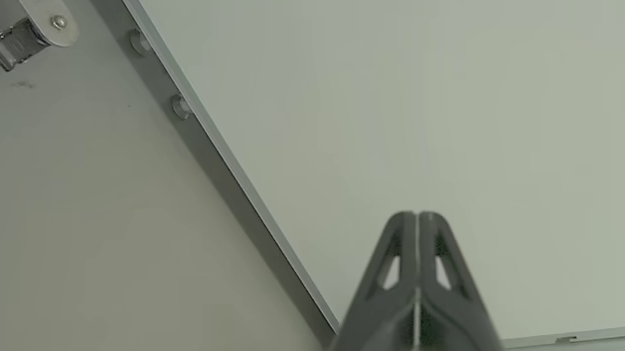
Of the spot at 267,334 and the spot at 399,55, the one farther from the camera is the spot at 267,334.
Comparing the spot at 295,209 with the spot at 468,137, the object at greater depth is the spot at 295,209.
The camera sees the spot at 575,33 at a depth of 50cm.
